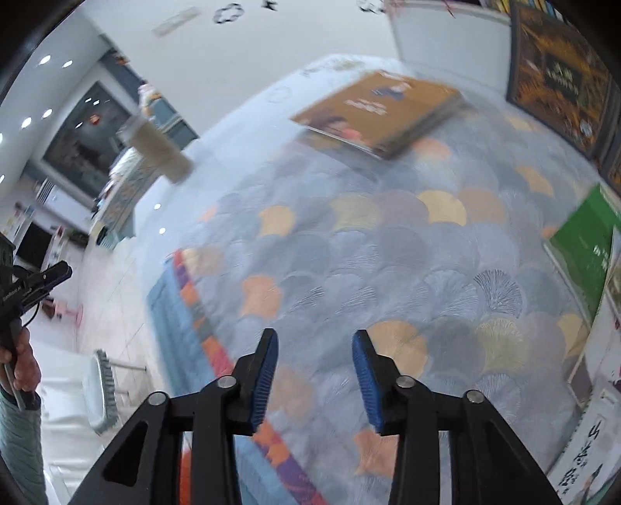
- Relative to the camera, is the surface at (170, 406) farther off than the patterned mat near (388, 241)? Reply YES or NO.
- NO
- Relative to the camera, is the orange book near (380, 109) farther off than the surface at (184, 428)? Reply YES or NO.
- YES
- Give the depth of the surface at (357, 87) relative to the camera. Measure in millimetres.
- ~304 mm
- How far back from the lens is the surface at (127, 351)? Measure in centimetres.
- ~121.4 cm
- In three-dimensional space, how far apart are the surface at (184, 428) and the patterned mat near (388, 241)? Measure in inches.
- ~8.2 in
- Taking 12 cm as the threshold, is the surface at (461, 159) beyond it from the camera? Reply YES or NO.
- YES
